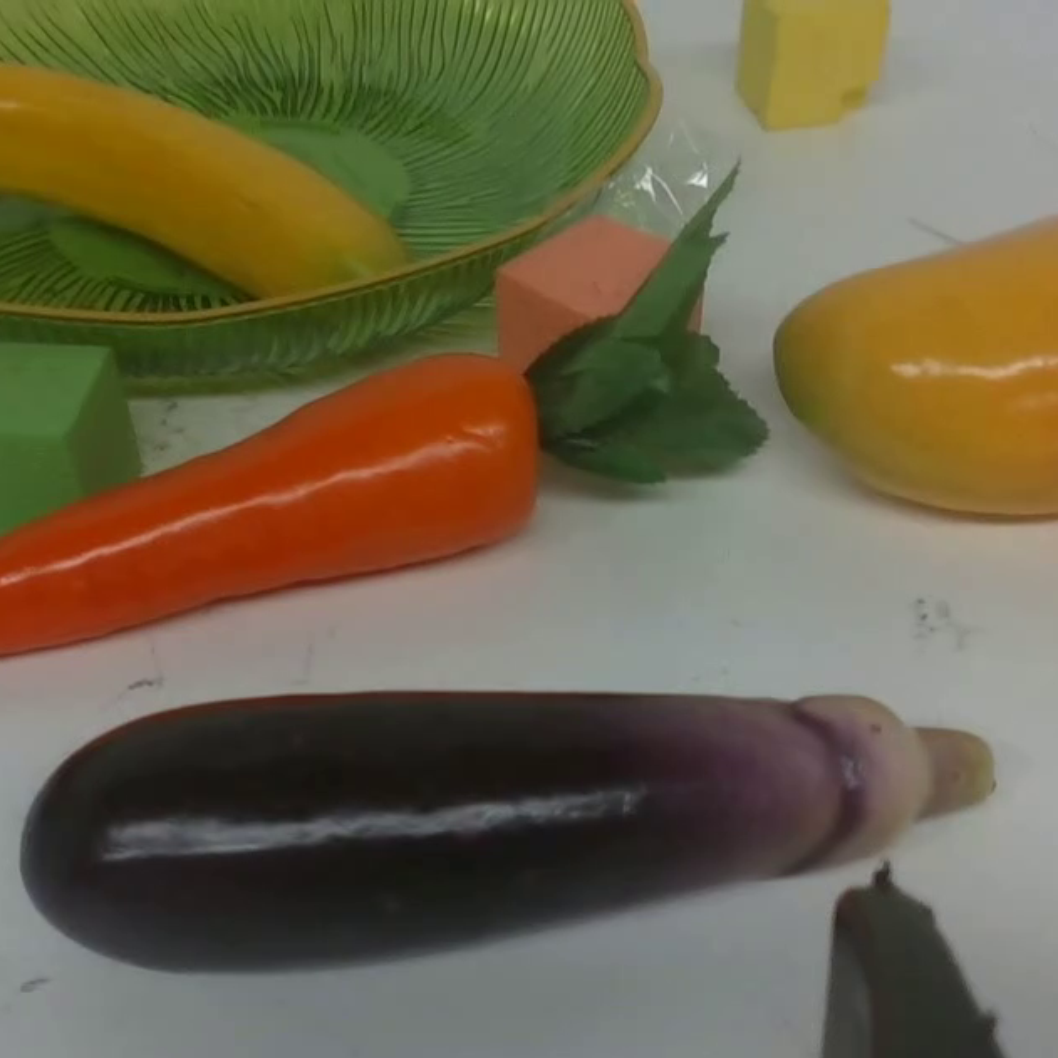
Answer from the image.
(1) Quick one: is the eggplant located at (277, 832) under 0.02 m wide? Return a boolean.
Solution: False
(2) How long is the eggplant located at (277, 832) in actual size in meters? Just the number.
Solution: 0.169
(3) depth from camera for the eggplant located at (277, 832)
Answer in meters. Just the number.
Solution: 0.235
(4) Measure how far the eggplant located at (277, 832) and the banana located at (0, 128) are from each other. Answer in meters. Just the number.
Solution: 0.238
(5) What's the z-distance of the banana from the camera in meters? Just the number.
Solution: 0.388
